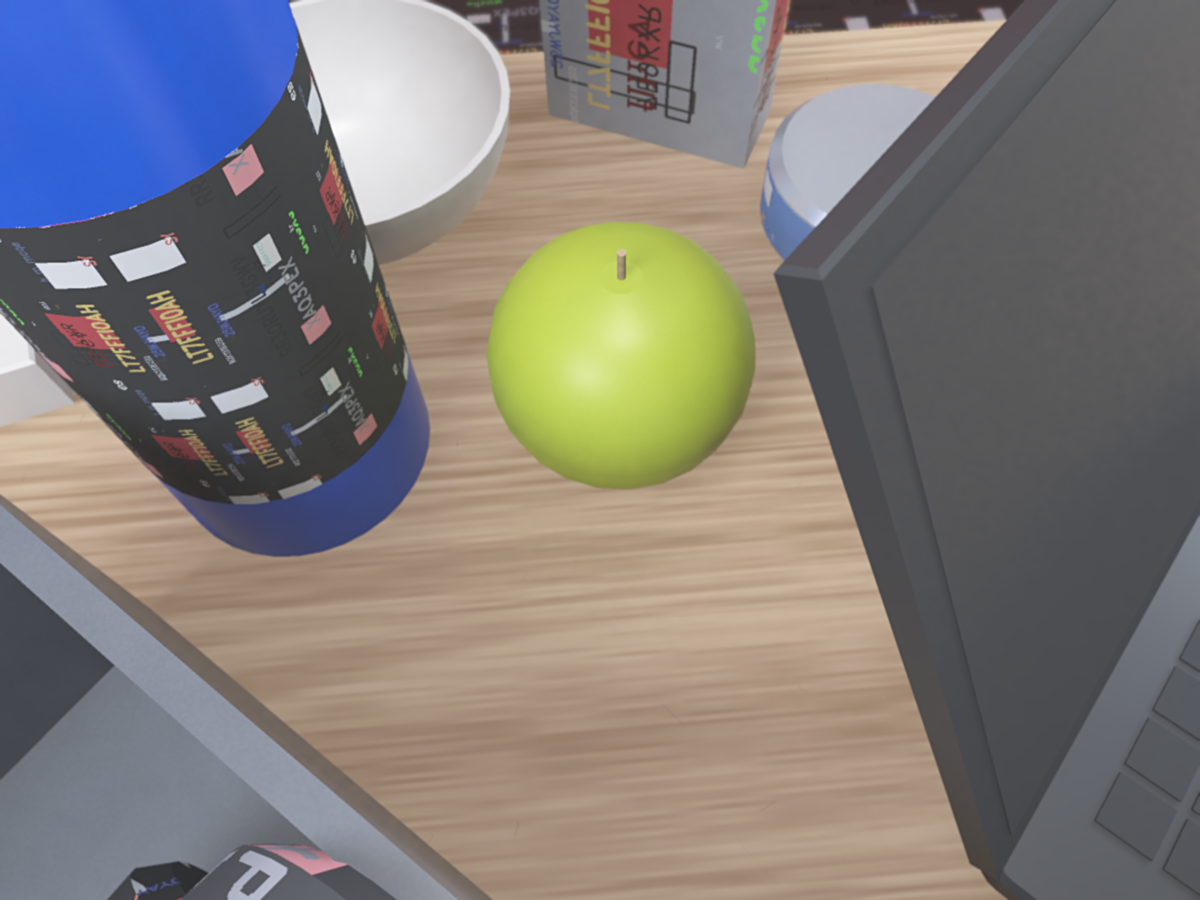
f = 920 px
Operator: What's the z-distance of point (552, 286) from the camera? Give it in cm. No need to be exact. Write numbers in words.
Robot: Twenty-six centimetres
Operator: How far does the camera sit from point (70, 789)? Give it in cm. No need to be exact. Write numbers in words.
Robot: Twenty-seven centimetres
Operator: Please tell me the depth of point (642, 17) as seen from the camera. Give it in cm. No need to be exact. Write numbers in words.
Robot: Thirty-four centimetres
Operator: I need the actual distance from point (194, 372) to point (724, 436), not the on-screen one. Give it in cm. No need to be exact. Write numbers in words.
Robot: Fifteen centimetres
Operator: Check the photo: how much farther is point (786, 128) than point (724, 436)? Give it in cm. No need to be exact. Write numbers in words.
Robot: Seven centimetres
